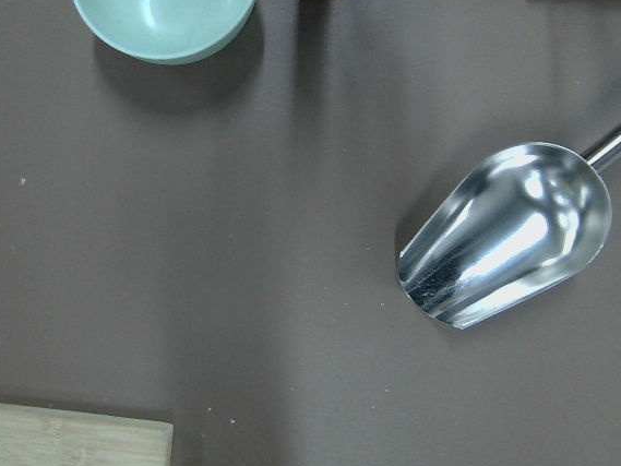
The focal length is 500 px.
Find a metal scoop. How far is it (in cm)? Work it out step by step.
Position in the image: (525, 222)
Endpoints: (496, 153), (560, 280)
Size in pixels = sqrt((560 - 496)^2 + (280 - 153)^2) = 142 px
Actual size ≈ 9.8 cm
Depth = focal length * actual size / size in pixels = 500 * 9.8 / 142 = 34.5 cm
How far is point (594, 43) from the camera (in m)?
0.386
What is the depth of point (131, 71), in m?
0.402
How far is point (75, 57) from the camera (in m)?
0.404
